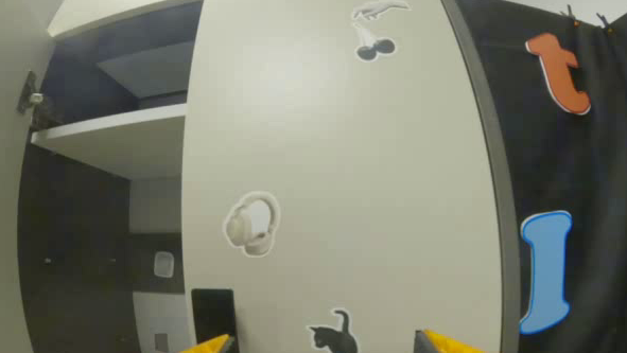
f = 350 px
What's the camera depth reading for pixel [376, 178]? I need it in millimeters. 249 mm
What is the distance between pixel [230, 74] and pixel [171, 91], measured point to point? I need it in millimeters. 369 mm
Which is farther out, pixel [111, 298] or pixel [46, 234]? Pixel [111, 298]
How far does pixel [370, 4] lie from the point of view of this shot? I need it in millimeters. 295 mm
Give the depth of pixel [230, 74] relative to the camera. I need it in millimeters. 274 mm
